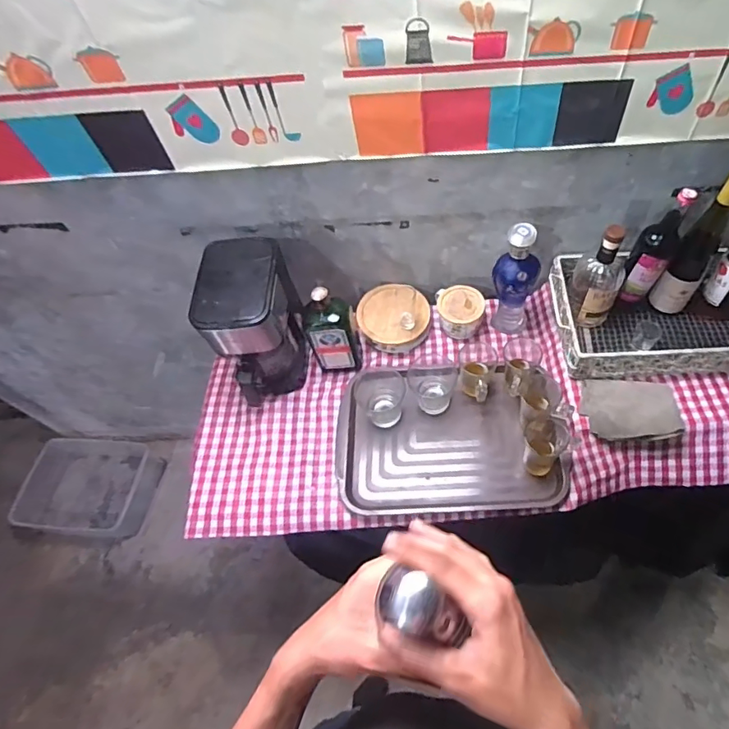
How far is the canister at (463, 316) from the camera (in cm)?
104.2
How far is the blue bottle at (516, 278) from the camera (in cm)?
96.7
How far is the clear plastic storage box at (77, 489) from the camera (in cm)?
158.4
